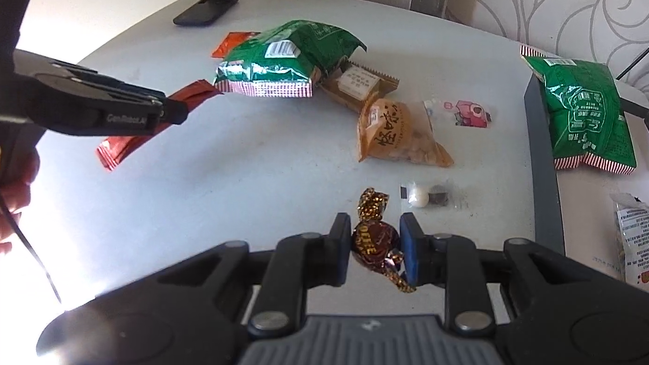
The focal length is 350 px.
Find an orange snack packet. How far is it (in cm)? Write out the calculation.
Location: (391, 130)
Opposite edges: (404, 159), (408, 103)
Size in the image = √((408 − 404)² + (159 − 103)²) = 56 px
Actual size ≈ 4.3 cm
Distance from the camera = focal length × actual size / size in the image = 350 × 4.3 / 56 = 26.9 cm
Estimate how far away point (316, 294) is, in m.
0.190
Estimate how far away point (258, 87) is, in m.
0.277
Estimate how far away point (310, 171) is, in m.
0.262
